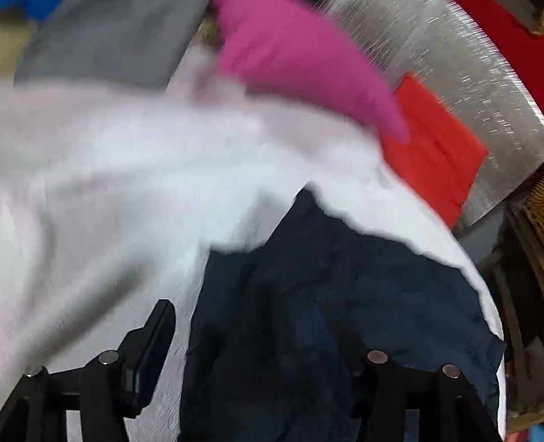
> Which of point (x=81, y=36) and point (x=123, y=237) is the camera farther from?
Point (x=81, y=36) is more distant.
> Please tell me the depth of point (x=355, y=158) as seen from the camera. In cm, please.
Looks like 48.2 cm.
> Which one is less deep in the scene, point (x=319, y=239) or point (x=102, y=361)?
Looks like point (x=102, y=361).
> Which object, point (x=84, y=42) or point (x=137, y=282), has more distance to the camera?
Point (x=84, y=42) sits farther back.
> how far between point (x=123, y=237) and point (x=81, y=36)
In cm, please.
approx 34.4 cm
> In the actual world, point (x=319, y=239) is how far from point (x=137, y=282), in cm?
Around 13.9 cm.
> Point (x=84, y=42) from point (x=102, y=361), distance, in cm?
approx 42.7 cm
